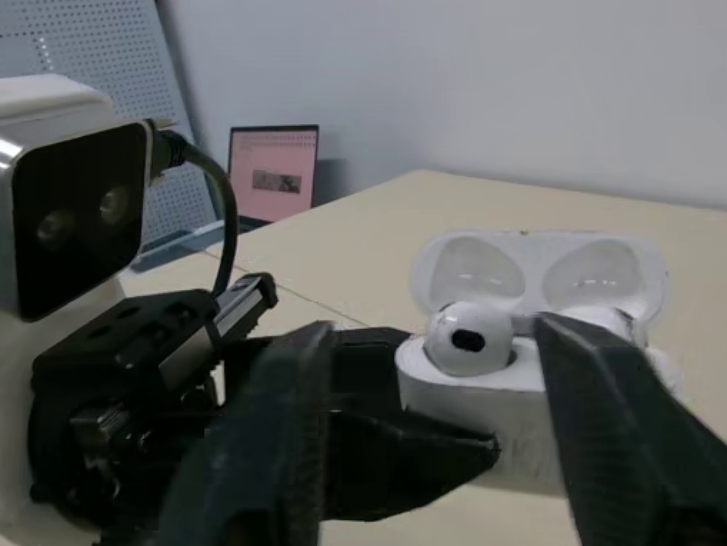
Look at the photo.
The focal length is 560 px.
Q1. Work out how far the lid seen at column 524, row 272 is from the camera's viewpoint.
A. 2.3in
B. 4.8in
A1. B. 4.8in

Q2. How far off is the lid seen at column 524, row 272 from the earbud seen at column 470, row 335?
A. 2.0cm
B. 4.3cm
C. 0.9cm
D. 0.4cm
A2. A. 2.0cm

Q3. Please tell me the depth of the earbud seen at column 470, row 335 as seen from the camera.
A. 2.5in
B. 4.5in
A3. B. 4.5in

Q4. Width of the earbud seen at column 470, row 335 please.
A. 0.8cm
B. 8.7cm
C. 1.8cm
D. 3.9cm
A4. C. 1.8cm

